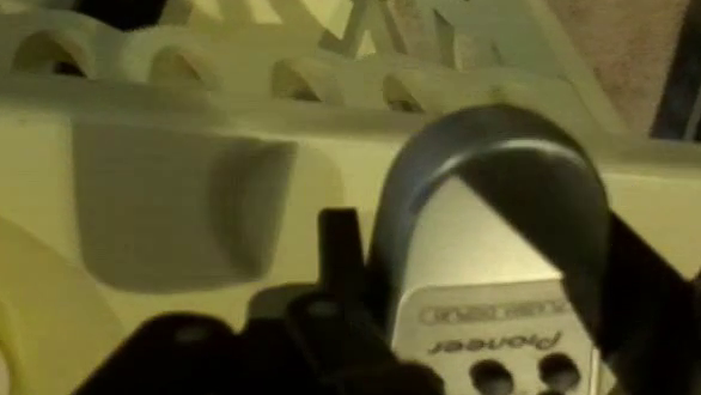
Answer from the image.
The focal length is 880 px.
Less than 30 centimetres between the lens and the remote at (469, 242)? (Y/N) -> Y
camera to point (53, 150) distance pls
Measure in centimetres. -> Looks like 21.5 centimetres.
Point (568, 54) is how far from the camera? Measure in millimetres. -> The camera is 345 millimetres from point (568, 54).
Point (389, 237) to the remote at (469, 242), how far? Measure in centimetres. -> Just about 1.3 centimetres.
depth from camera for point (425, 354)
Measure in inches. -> That's 5.9 inches.
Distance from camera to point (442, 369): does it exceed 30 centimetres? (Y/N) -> N
